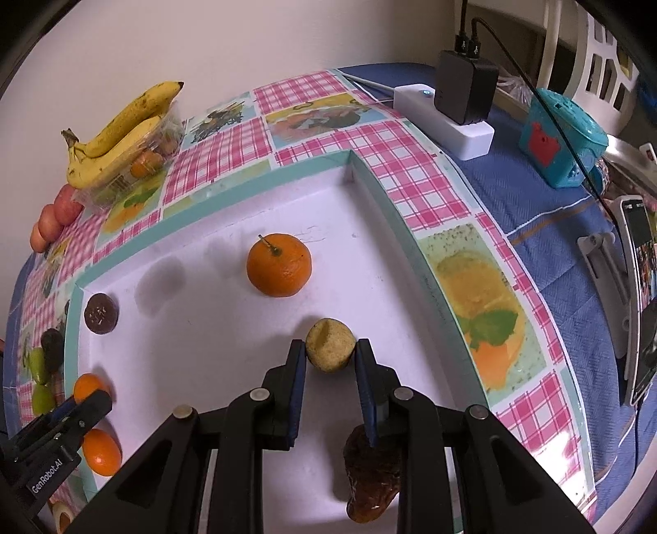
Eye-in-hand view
| the spot at [312, 386] camera distance | 5 inches. |
| the spot at [426, 186] depth (from camera) | 6 inches. |
| less depth (the spot at [387, 408] vs the spot at [413, 349]) | The spot at [387, 408]. |
